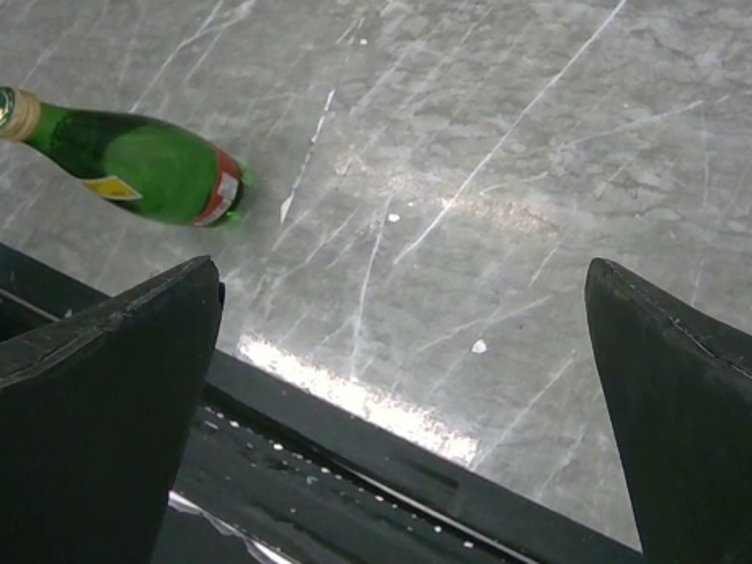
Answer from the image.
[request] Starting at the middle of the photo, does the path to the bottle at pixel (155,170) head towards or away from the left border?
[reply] towards
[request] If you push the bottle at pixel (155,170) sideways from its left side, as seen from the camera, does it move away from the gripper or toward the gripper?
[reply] toward the gripper
